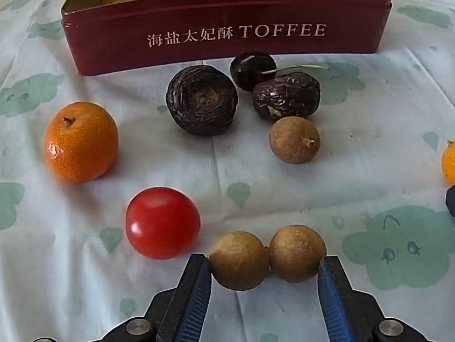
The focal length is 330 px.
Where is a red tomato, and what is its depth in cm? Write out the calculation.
Location: (163, 222)
Opposite edges: (162, 187), (162, 259)
Size in pixels = 259 - 187 = 72 px
True size ≈ 2.9 cm
Depth = focal length * true size / size in pixels = 330 * 2.9 / 72 = 13.3 cm
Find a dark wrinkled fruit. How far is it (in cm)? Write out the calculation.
Location: (202, 96)
Opposite edges: (169, 84), (233, 116)
Size in pixels = sqrt((233 - 169)^2 + (116 - 84)^2) = 72 px
True size ≈ 3.8 cm
Depth = focal length * true size / size in pixels = 330 * 3.8 / 72 = 17.4 cm
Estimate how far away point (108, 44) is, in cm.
18.4
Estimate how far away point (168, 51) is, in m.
0.202
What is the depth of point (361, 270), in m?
0.143
